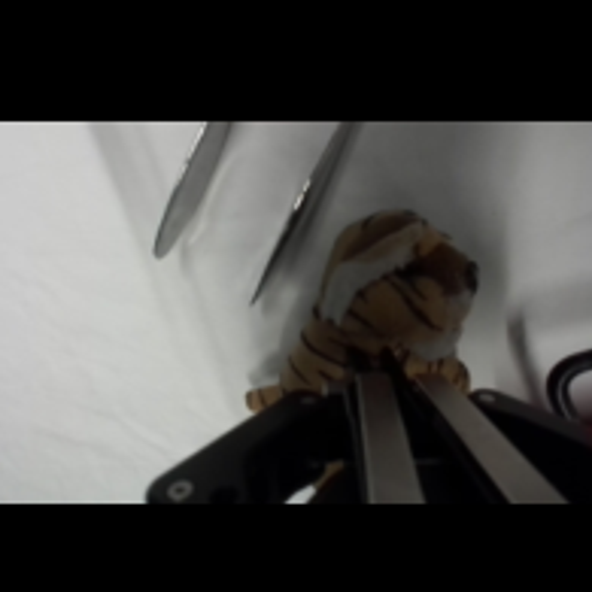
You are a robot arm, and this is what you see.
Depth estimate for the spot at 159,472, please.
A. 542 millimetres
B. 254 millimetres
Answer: B
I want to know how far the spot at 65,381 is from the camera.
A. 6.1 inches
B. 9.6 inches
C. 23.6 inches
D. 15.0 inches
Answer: B
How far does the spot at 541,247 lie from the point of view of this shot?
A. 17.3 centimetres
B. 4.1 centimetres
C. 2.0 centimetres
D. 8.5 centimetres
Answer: A
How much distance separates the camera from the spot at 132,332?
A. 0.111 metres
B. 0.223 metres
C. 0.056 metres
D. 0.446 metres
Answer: B
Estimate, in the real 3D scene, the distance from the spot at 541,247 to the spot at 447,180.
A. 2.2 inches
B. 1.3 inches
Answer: A
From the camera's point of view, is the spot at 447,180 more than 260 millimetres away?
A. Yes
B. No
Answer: B
